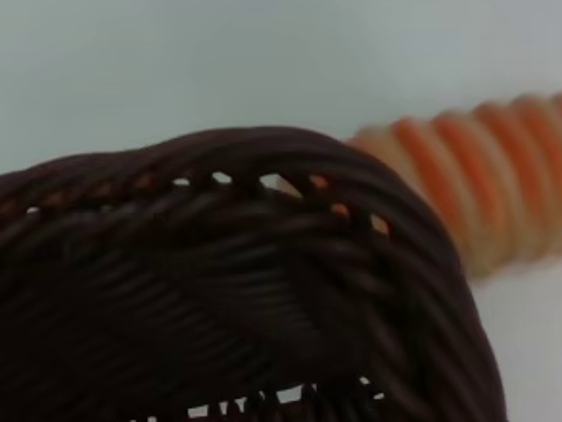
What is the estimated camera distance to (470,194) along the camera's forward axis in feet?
1.34

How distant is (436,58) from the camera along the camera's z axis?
0.49m

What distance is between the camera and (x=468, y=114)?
440mm

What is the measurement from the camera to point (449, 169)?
41.2 cm

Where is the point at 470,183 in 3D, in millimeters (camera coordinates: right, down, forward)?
(65, -10, 410)

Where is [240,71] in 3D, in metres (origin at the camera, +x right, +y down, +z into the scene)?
(-0.016, -0.057, 0.474)

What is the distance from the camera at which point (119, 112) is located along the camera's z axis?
0.45 metres

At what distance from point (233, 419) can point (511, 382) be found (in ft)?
0.40

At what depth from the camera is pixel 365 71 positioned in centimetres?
48.4

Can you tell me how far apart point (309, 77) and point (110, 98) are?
8.3cm

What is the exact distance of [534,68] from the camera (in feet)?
1.63

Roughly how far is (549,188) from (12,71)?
8.24 inches

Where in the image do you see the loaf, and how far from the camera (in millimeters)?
[518,175], 413 millimeters

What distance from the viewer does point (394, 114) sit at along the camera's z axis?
475mm
